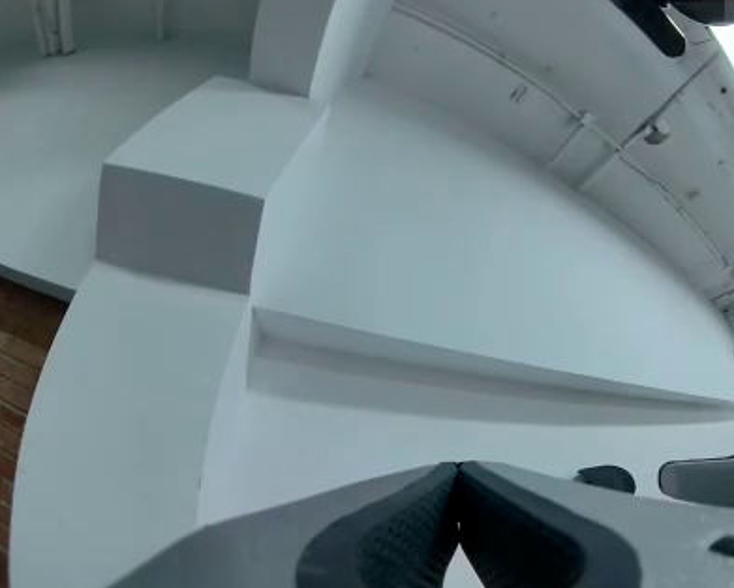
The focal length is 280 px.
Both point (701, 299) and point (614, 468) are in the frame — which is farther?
point (701, 299)

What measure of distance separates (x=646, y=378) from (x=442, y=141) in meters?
1.60

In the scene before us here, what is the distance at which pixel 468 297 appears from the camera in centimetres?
83.1

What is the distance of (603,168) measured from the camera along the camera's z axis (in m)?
1.54

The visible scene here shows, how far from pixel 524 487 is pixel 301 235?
0.80 meters

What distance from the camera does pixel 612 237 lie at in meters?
1.55

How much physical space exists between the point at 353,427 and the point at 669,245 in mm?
3323

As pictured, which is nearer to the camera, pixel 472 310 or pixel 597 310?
pixel 472 310

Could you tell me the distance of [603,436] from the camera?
815 millimetres

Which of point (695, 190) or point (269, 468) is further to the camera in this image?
point (695, 190)

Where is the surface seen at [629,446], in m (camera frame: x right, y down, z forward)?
(1.150, 0.692, 0.806)

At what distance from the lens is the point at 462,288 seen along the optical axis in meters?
0.85

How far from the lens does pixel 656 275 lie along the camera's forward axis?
5.118ft

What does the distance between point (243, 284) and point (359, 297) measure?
0.897ft

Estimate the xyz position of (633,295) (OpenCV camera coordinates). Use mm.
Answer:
(1568, -27, 1215)

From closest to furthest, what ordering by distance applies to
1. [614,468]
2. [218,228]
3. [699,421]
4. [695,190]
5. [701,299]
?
1. [218,228]
2. [614,468]
3. [699,421]
4. [695,190]
5. [701,299]

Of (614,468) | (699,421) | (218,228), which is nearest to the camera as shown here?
(218,228)

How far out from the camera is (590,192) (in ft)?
5.76

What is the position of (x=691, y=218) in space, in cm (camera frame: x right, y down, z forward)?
(314.3, -90.0, 163.8)

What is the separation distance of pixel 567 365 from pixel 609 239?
138.9 centimetres

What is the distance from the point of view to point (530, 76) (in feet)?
4.45

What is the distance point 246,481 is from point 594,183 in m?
2.65

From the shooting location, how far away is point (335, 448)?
663 mm
